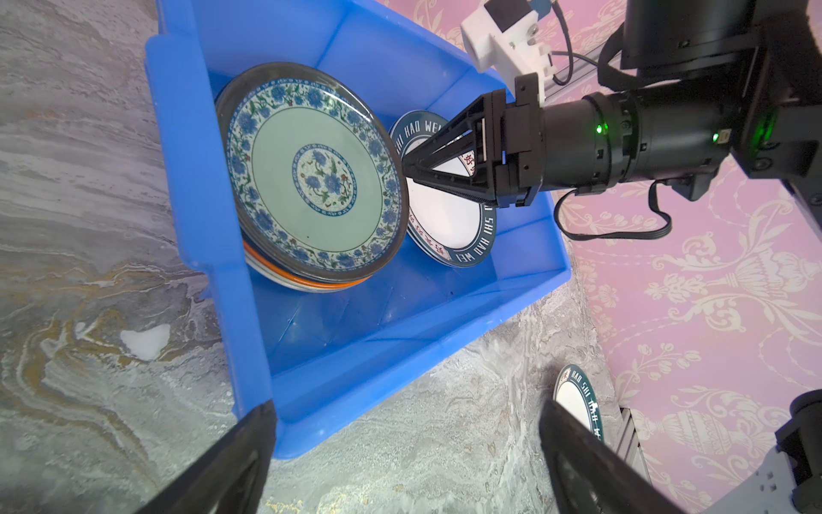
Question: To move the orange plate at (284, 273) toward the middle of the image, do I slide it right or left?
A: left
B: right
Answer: B

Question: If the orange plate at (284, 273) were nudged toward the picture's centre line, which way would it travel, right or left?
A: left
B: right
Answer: B

